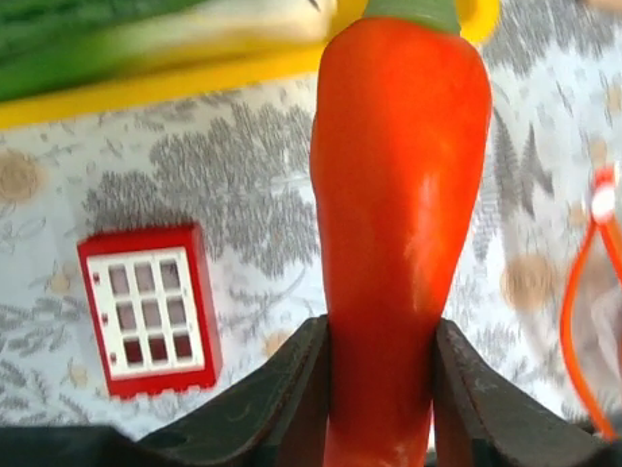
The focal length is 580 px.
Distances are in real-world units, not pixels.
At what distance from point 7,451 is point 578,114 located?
15.19 inches

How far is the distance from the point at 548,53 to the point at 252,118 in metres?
0.188

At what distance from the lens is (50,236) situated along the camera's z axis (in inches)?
14.70

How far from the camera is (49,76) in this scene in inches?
11.40

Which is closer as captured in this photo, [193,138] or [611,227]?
[611,227]

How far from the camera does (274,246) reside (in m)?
0.375

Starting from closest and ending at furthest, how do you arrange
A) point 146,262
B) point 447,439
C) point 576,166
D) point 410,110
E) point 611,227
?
point 447,439
point 410,110
point 611,227
point 146,262
point 576,166

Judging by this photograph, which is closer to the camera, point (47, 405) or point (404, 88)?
point (404, 88)

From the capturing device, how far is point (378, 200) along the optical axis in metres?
0.117

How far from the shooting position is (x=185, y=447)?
71mm

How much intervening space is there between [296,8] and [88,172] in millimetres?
161

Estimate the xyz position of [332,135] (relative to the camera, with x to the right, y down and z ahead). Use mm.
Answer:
(5, -20, 123)

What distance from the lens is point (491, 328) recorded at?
0.388m

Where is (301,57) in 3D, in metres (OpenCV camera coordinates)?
(-0.003, -0.087, 0.294)

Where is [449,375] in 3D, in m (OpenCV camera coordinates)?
(0.025, 0.025, 0.100)

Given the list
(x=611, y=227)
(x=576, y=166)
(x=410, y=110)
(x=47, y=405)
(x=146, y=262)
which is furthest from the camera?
(x=47, y=405)

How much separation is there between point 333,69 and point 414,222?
3.6 cm

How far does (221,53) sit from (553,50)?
0.667 feet

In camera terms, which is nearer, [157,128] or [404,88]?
[404,88]

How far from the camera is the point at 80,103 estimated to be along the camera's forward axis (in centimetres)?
29.7

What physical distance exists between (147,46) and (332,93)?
199 millimetres

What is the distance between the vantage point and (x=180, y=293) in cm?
34.6

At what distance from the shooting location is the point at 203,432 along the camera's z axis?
0.252 ft
